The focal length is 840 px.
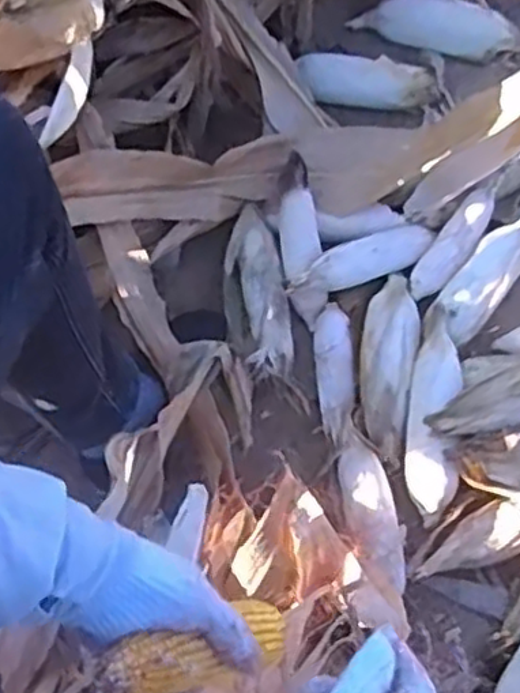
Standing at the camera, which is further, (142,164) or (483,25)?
(483,25)

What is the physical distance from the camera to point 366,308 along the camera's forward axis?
99.5 centimetres

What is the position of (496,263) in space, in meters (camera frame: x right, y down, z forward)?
(0.278, -0.096, 0.991)

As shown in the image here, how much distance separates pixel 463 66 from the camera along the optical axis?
3.953 ft

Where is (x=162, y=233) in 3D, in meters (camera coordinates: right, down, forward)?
(-0.115, -0.132, 1.009)

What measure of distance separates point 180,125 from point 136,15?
0.461 feet

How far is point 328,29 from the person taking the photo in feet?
4.005

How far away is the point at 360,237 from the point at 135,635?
64.3cm

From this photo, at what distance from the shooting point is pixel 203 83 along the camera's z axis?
3.367 feet

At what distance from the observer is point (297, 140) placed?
3.431 feet

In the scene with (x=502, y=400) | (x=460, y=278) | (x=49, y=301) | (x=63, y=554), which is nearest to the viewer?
(x=63, y=554)

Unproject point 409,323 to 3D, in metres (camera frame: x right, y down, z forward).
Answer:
(0.172, -0.025, 0.966)

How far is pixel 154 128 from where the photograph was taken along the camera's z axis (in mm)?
1023

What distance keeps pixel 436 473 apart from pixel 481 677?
21.7 cm

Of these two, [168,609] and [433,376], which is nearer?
[168,609]

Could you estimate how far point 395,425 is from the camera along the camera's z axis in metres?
0.918

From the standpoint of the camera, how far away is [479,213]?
1.022m

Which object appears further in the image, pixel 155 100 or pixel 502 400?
pixel 155 100

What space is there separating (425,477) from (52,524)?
51.1 cm

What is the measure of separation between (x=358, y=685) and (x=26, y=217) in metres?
0.368

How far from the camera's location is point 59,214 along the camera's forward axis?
60.5 cm

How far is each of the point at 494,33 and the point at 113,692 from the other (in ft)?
3.364

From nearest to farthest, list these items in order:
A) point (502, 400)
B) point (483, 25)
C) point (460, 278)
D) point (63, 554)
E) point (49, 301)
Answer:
point (63, 554) → point (49, 301) → point (502, 400) → point (460, 278) → point (483, 25)
